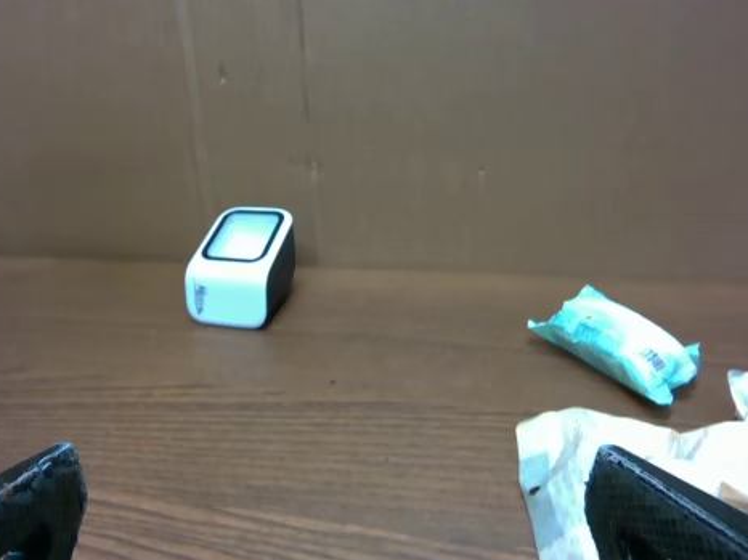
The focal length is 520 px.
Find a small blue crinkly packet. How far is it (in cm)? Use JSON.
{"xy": [617, 340], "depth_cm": 39.7}
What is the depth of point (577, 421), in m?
0.341
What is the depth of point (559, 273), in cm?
59.9
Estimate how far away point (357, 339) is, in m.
0.495
